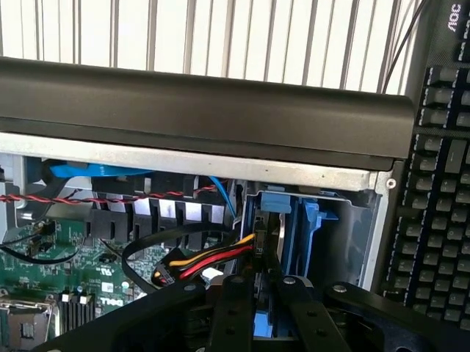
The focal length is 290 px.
Operator: How long is the blue rail from one end to the other? In mm, please. Tell me briefly.
Robot: close to 17 mm
Operator: How wide do my fingers need to spread to hold the blue rail? In mm, please. Tell me briefly.
Robot: Something like 10 mm.
Operator: How long would a straight line from the keyboard located at column 440, row 190 to the disk located at column 275, row 224 be? In mm, please. Tell me briefly.
Robot: Just about 207 mm.
